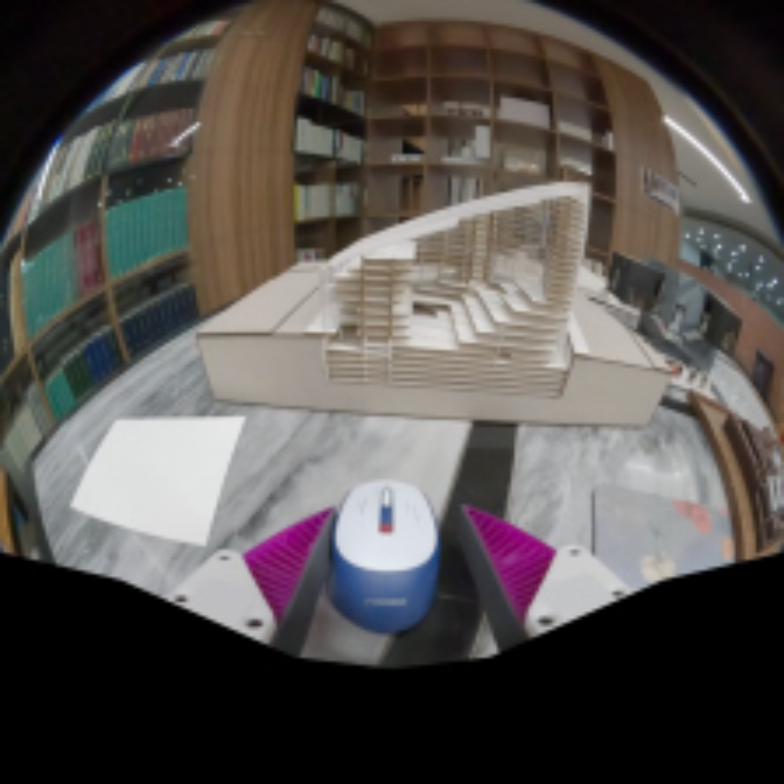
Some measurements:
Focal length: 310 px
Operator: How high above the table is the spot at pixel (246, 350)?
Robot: 6.8 cm.
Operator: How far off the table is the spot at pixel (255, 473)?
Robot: 0.0 cm.
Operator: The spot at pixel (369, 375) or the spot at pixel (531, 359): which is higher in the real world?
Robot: The spot at pixel (531, 359).
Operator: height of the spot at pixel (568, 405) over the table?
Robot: 2.8 cm.
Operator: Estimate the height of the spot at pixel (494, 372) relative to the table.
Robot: 6.0 cm.
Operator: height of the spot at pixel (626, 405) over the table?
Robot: 3.3 cm.
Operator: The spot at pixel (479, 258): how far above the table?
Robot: 14.3 cm.
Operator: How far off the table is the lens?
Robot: 19.9 cm.
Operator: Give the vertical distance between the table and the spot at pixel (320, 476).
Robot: 0.0 cm.
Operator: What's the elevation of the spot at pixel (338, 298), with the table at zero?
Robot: 11.7 cm.
